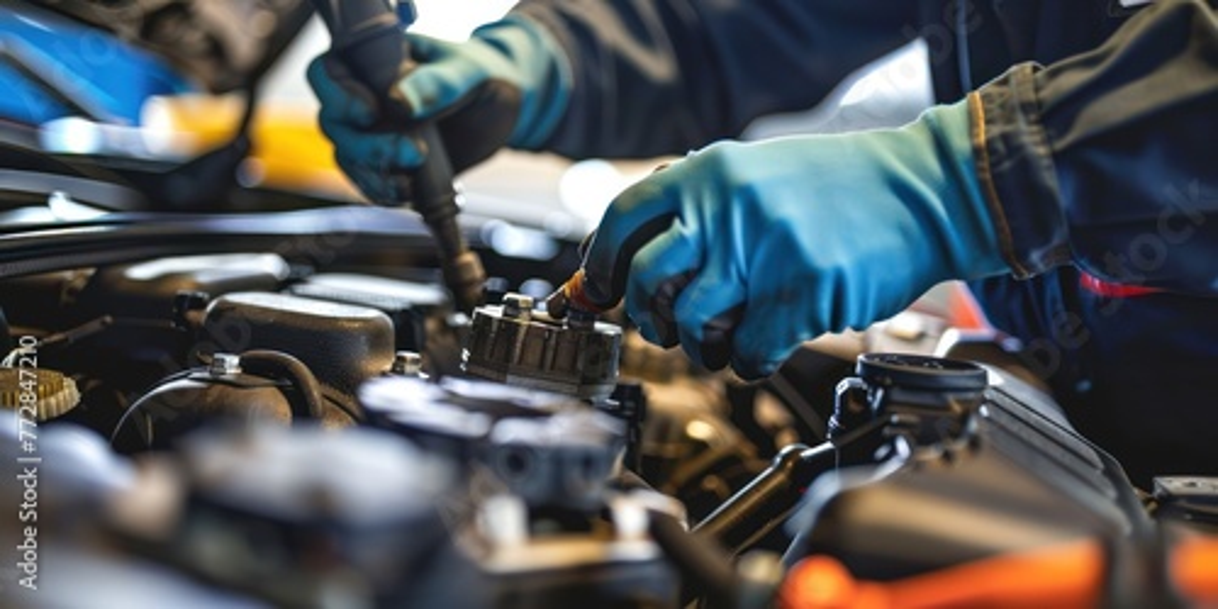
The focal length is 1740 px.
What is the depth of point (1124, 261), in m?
0.797
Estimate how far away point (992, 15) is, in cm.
101.5
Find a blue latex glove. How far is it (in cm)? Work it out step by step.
Location: (792, 239)
Endpoints: (583, 288), (978, 196)
Span in the image = sqrt((978 - 583)^2 + (288 - 196)^2) = 406 px
Actual span: about 18.5 cm
Depth = focal length * actual span / span in the image = 1740 * 18.5 / 406 = 79.3 cm
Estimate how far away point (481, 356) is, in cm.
75.5
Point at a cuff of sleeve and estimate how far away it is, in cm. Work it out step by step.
Location: (1019, 171)
Endpoints: (999, 76), (1038, 271)
Span in the image = sqrt((1038 - 999)^2 + (271 - 76)^2) = 199 px
Actual span: about 9.0 cm
Depth = focal length * actual span / span in the image = 1740 * 9.0 / 199 = 78.7 cm
